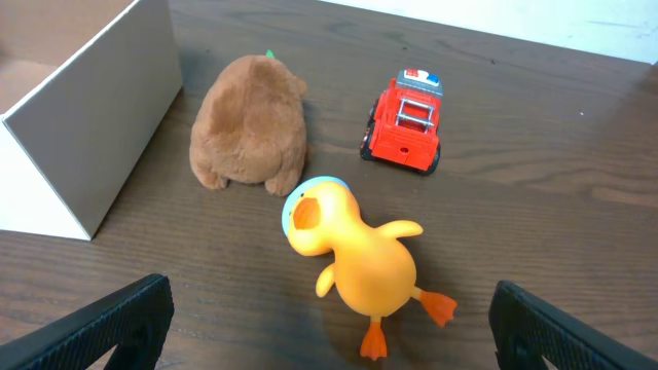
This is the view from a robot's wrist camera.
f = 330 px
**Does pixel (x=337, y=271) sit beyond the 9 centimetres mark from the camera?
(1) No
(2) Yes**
(2)

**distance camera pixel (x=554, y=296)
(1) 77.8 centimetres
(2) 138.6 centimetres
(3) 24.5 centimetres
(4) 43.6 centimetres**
(3)

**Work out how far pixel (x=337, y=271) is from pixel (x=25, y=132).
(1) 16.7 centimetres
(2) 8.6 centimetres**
(1)

